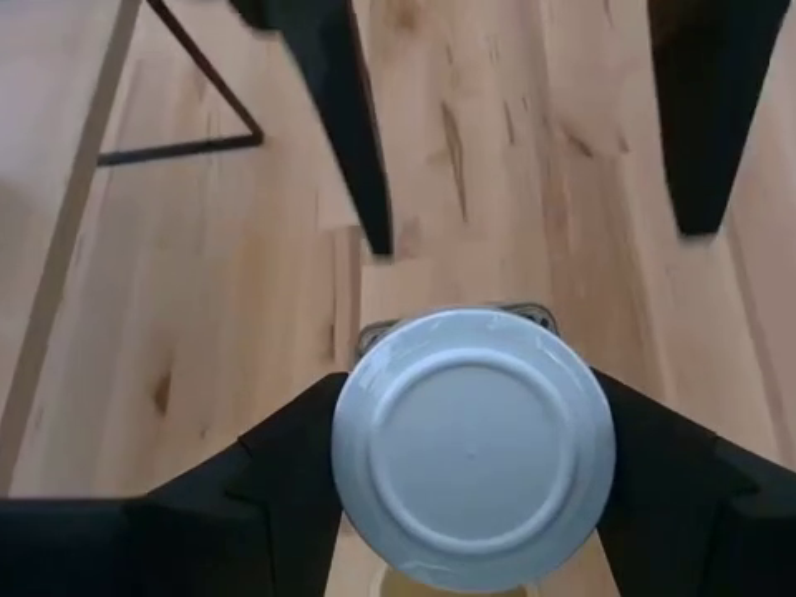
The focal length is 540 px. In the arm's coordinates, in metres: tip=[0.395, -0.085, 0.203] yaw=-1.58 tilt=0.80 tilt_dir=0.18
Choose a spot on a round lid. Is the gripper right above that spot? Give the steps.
Round lid: at (475, 428)
Spot straight below the gripper: (465, 396)
Offset right in the image ≈ 0.003 m
Offset up in the image ≈ -0.012 m
Image right, in the arm's axes = (cos(yaw), sin(yaw)) = (cos(-1.58), sin(-1.58)) = (-0.009, -1.000)
Image up, in the arm's axes = (-sin(yaw), cos(yaw)) = (1.000, -0.009)
Move = offset right * image right + offset up * image up = 0.003 * (-0.009, -1.000) + (-0.012) * (1.000, -0.009) = (-0.012, -0.003) m
Goal = tip + move = (0.395, -0.085) + (-0.012, -0.003) = (0.383, -0.088) m
Distance to move = sqrt((-0.012)^2 + (-0.003)^2) = 0.012 m
Lined up (within 0.02 m)? 0.012 < 0.02, so yes
